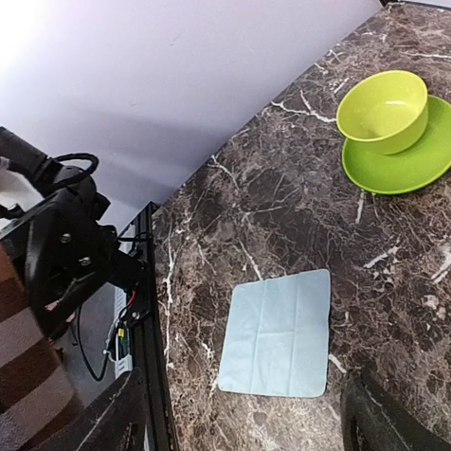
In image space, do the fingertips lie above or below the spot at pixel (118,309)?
below
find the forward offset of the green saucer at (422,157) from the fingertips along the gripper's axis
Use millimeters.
251
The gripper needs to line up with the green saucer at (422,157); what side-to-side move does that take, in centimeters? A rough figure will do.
right 19
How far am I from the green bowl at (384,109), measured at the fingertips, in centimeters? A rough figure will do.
38
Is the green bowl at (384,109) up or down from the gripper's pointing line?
up
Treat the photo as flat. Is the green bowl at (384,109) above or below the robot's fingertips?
above
